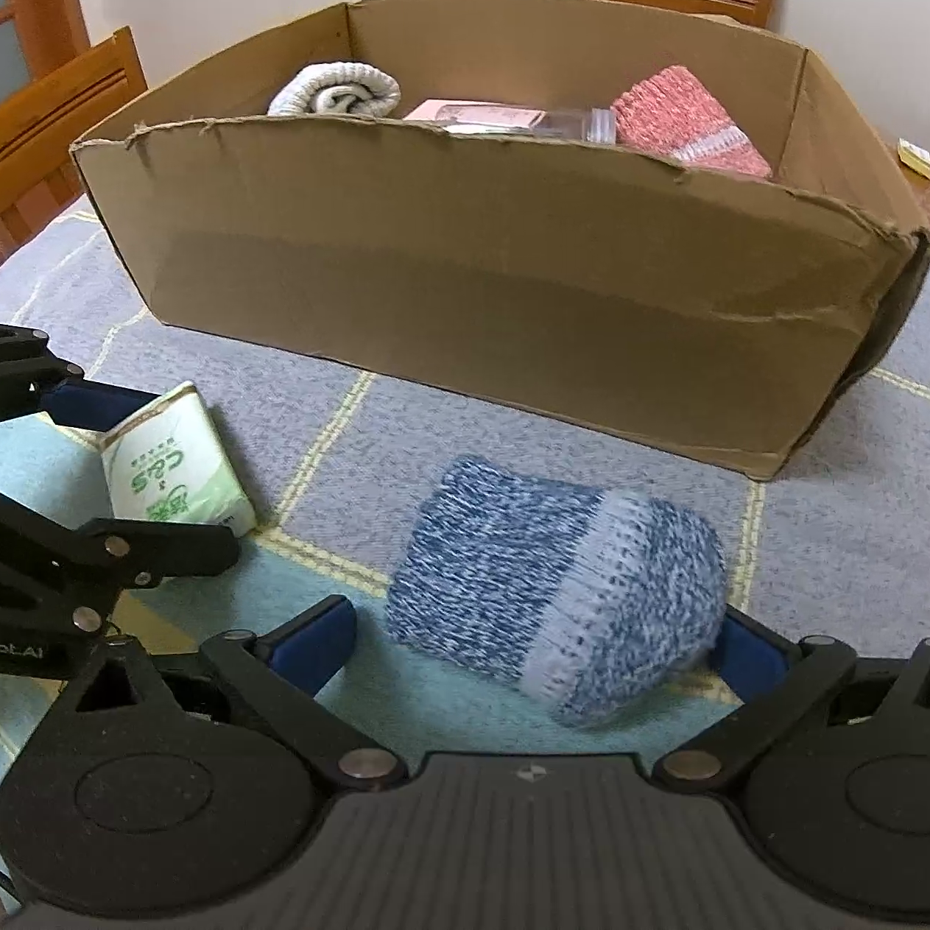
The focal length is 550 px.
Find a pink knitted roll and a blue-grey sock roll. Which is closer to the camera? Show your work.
Pink knitted roll: at (666, 113), depth ≈ 23.1 cm
Blue-grey sock roll: at (576, 596), depth ≈ 11.3 cm
Depths: 11.3 < 23.1
Closer to the camera: blue-grey sock roll
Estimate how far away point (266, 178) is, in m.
0.12
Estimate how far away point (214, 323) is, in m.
0.20
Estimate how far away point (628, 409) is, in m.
0.17
